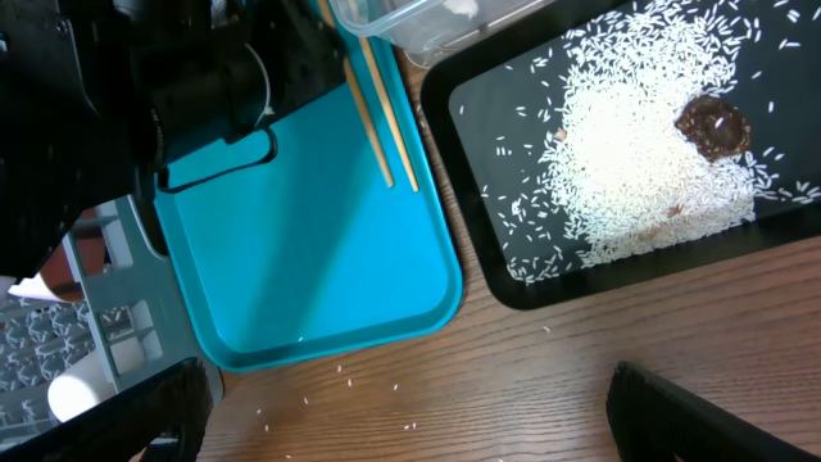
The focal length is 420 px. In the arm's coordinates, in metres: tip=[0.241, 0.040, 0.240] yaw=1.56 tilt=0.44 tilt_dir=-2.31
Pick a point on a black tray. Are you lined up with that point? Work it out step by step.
Black tray: at (515, 289)
Where the gripper would land: (514, 233)
Error right in the image ≈ 0.002 m
Error up in the image ≈ -0.044 m
Image right, in the arm's axes = (cos(yaw), sin(yaw)) = (cos(1.56), sin(1.56)) = (0.011, 1.000)
Image up, in the arm's axes = (-sin(yaw), cos(yaw)) = (-1.000, 0.011)
Move = error right * image right + error up * image up = 0.002 * (0.011, 1.000) + (-0.044) * (-1.000, 0.011) = (0.044, 0.002) m
Goal = tip + move = (0.241, 0.040) + (0.044, 0.002) = (0.285, 0.042) m
Distance to move = sqrt(0.044^2 + 0.002^2) = 0.044 m
Lined up (within 0.02 m)? 0.044 >= 0.02, so no
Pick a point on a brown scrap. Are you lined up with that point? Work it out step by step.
Brown scrap: at (715, 125)
Where the gripper would land: (514, 233)
Error right in the image ≈ 0.121 m
Error up in the image ≈ 0.076 m
Image right, in the arm's axes = (cos(yaw), sin(yaw)) = (cos(1.56), sin(1.56)) = (0.011, 1.000)
Image up, in the arm's axes = (-sin(yaw), cos(yaw)) = (-1.000, 0.011)
Move = error right * image right + error up * image up = 0.121 * (0.011, 1.000) + 0.076 * (-1.000, 0.011) = (-0.075, 0.122) m
Goal = tip + move = (0.241, 0.040) + (-0.075, 0.122) = (0.166, 0.162) m
Distance to move = sqrt((-0.075)^2 + 0.122^2) = 0.143 m
Lined up (within 0.02 m)? 0.143 >= 0.02, so no
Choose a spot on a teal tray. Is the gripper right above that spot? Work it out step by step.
Teal tray: at (321, 257)
Where the gripper would land: (514, 233)
Error right in the image ≈ -0.176 m
Error up in the image ≈ -0.033 m
Image right, in the arm's axes = (cos(yaw), sin(yaw)) = (cos(1.56), sin(1.56)) = (0.011, 1.000)
Image up, in the arm's axes = (-sin(yaw), cos(yaw)) = (-1.000, 0.011)
Move = error right * image right + error up * image up = -0.176 * (0.011, 1.000) + (-0.033) * (-1.000, 0.011) = (0.031, -0.176) m
Goal = tip + move = (0.241, 0.040) + (0.031, -0.176) = (0.272, -0.136) m
Distance to move = sqrt(0.031^2 + (-0.176)^2) = 0.179 m
Lined up (within 0.02 m)? 0.179 >= 0.02, so no
